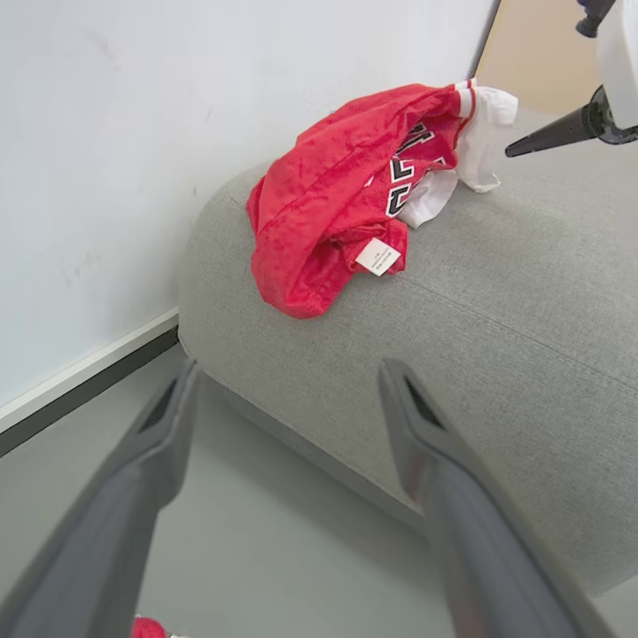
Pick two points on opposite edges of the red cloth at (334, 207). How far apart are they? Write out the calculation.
Real size ~ 20.5 cm
Edges: (254, 252), (454, 143)
Apparent size = sqrt((454 - 254)**2 + (252 - 143)**2) = 228 px
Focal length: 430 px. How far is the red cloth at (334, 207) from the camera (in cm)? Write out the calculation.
Depth = focal length * real size / apparent size = 430 * 20.5 / 228 = 38.7 cm
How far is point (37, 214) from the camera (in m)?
0.440
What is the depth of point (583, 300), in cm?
35.6
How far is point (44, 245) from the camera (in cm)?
46.2
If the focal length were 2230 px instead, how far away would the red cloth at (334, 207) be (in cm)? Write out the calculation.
Depth = focal length * real size / apparent size = 2230 * 20.5 / 228 = 200.5 cm
